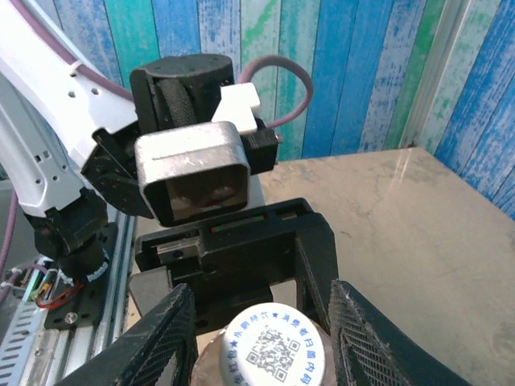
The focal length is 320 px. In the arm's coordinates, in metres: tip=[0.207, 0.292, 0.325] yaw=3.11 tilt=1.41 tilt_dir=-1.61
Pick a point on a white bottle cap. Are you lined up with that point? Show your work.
White bottle cap: at (272, 346)
Where the gripper would land if it went straight down: (262, 299)
Error right in the image ~ 0.002 m
Error up in the image ~ -0.014 m
Image right, in the arm's axes = (cos(yaw), sin(yaw)) = (cos(3.11), sin(3.11)) = (-1.000, 0.032)
Image up, in the arm's axes = (-sin(yaw), cos(yaw)) = (-0.032, -1.000)
Move = error right * image right + error up * image up = 0.002 * (-1.000, 0.032) + (-0.014) * (-0.032, -1.000) = (-0.002, 0.014) m
New position = tip + move = (0.207, 0.292) + (-0.002, 0.014) = (0.205, 0.306) m
Distance to move = sqrt((-0.002)**2 + 0.014**2) = 0.014 m
Lined up (within 0.02 m)? 0.014 < 0.02, so yes
